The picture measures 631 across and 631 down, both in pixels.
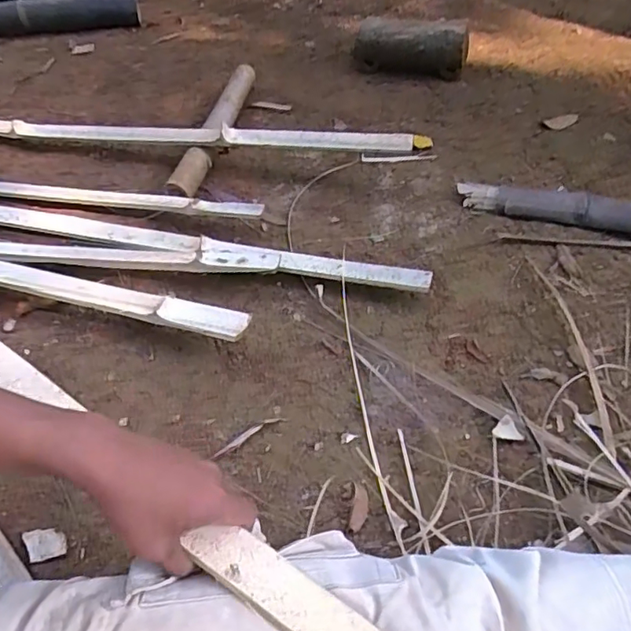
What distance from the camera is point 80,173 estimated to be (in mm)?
1261

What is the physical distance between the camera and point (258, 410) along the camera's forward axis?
775mm

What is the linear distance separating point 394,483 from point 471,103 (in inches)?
42.80

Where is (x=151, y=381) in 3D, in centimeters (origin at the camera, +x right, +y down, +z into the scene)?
(-24.0, 9.6, 80.3)

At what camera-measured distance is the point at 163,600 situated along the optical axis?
0.389m

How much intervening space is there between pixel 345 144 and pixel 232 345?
501mm

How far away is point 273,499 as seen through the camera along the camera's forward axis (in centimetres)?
68.7

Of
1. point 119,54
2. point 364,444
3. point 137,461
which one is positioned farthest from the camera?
point 119,54

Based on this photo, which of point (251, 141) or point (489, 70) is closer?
point (251, 141)

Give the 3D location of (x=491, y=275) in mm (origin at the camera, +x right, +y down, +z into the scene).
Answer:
(307, -69, 979)

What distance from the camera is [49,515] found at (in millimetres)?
669

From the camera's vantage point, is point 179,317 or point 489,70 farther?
point 489,70

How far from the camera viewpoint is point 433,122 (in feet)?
4.477

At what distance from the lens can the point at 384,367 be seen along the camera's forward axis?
0.812 meters

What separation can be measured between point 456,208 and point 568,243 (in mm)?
221

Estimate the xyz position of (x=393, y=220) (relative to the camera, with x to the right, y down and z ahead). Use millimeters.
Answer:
(153, -187, 1103)

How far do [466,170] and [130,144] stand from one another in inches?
29.99

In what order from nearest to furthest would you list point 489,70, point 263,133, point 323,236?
point 323,236 → point 263,133 → point 489,70

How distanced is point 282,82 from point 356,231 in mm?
709

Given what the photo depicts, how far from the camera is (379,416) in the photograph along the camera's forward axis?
775mm

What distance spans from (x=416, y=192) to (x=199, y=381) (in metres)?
0.639

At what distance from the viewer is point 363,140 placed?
1105 millimetres

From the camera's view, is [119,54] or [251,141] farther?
[119,54]
